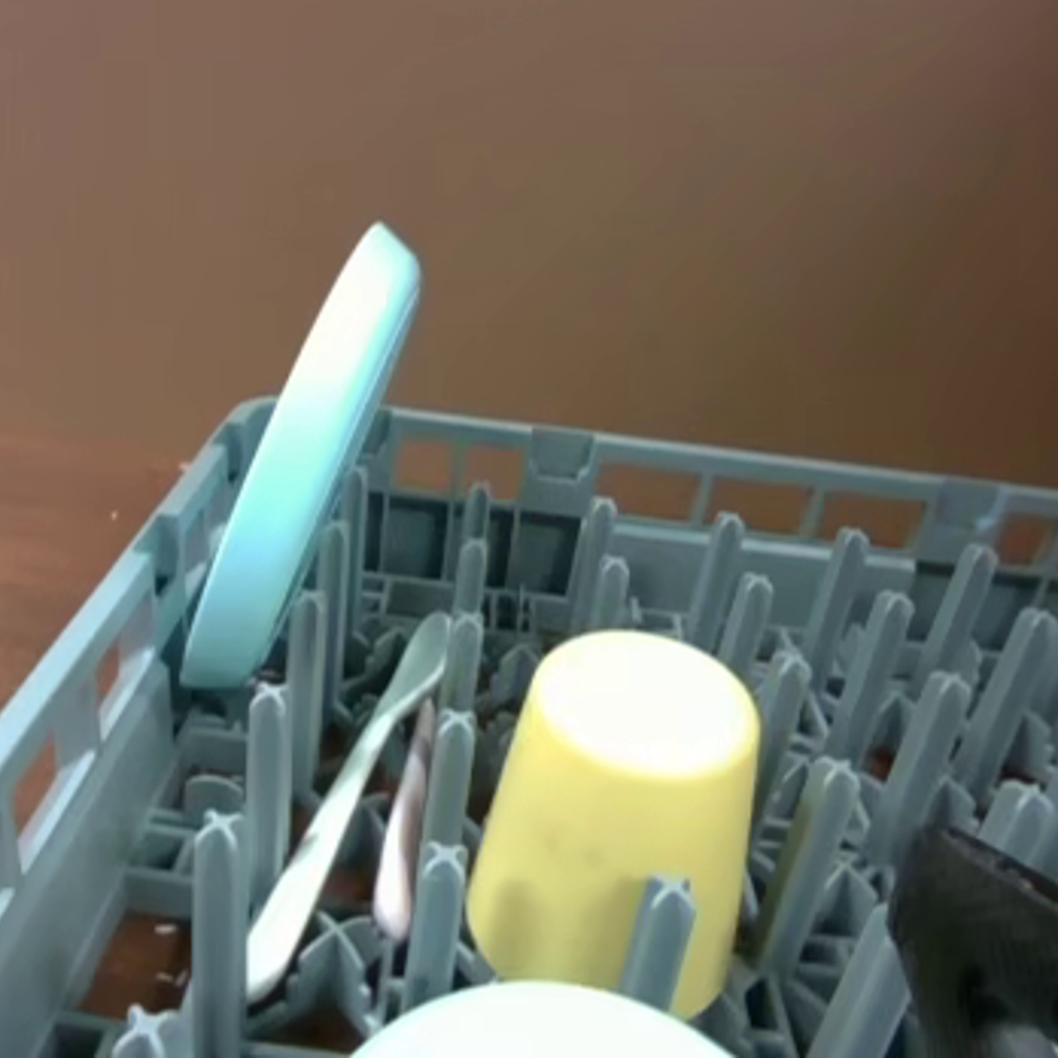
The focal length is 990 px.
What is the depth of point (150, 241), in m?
0.580
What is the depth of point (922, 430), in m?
0.579
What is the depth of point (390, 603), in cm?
47.7
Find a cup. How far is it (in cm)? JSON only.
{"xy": [621, 810], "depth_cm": 22.8}
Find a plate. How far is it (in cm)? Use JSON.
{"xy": [335, 384], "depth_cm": 28.3}
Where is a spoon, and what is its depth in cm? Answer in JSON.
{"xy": [275, 934], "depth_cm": 26.7}
